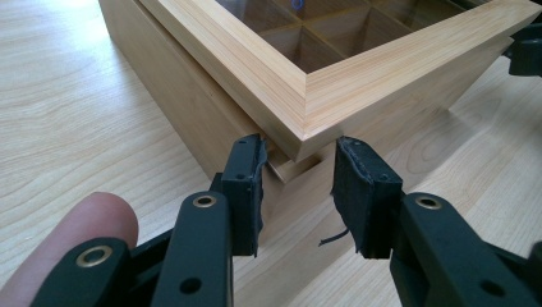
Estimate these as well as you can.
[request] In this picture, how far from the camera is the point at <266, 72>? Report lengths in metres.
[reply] Roughly 0.100 m.
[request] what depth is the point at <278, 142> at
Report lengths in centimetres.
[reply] Somewhere near 9.5 cm.
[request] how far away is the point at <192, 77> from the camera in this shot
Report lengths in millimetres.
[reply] Roughly 132 mm from the viewpoint.
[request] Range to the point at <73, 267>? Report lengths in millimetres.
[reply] 51 mm from the camera.
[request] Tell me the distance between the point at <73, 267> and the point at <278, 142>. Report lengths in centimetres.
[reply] That's roughly 6.4 cm.
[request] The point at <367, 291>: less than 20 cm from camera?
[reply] yes
